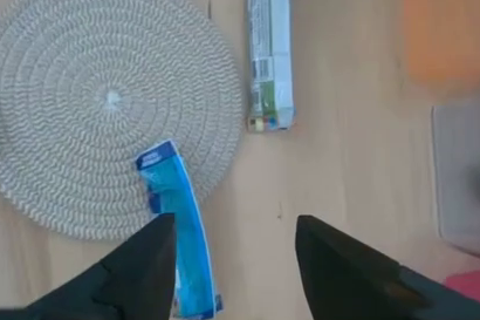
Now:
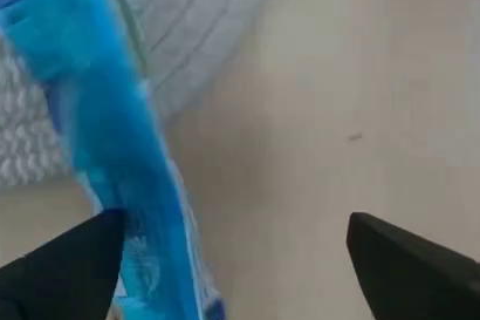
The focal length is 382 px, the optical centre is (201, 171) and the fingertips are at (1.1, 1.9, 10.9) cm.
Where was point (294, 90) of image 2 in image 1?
[249, 196]
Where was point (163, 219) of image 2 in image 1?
[196, 247]
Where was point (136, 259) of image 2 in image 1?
[184, 266]
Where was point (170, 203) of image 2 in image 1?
[201, 240]
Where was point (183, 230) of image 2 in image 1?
[206, 254]
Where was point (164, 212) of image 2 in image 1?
[198, 245]
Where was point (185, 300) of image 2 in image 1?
[207, 289]
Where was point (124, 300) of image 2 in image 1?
[179, 289]
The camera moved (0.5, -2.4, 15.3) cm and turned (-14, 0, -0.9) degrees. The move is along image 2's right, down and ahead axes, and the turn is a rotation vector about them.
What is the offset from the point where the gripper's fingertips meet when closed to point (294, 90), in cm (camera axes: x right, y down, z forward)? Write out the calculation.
Match in image 1: (249, 196)
Lens distortion: small
With the camera's turn undone = (249, 196) rotated by (14, 0, 0.9) degrees = (250, 103)
Shift in x = 250 − 294 = -44 px
Pixels from centre = 250 − 201 = 49 px
Depth = (focal length × move right − pixels from centre × move ahead) / shift = (382 × 0.5 − 49 × 15.3) / (-44) = (191 − 749.7) / (-44) = -558.7 / (-44) = 12.7 cm
Right of the camera = (x − centre x) × depth / focal length = (294 − 201) × 12.7 / 382 = 3.1 cm
Down from the camera = (y − centre y) × depth / focal length = (90 − 171) × 12.7 / 382 = -2.7 cm
Offset = (right, down, depth) − fingertips = (3.1, -2.7, 12.7) − (1.1, 1.9, 10.9) = (2.0, -4.6, 1.8) cm
Between the fingers? no
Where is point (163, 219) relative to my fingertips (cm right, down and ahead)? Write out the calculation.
Match in image 1: (196, 247)
Lens distortion: small
With the camera's turn undone = (196, 247) rotated by (14, 0, 0.9) degrees = (196, 153)
Shift in y = 153 − 219 = -66 px
Pixels from centre = 153 − 171 = -18 px
Depth = (focal length × move down − pixels from centre × move ahead) / shift = (382 × (-2.4) − (-18) × 15.3) / (-66) = (-916.8 − (-275.4)) / (-66) = -641.4 / (-66) = 9.7 cm
Right of the camera = (x − centre x) × depth / focal length = (163 − 201) × 9.7 / 382 = -1.0 cm
Down from the camera = (y − centre y) × depth / focal length = (219 − 171) × 9.7 / 382 = 1.2 cm
Offset = (right, down, depth) − fingertips = (-1.0, 1.2, 9.7) − (1.1, 1.9, 10.9) = (-2.1, -0.7, -1.2) cm
Between the fingers? maybe
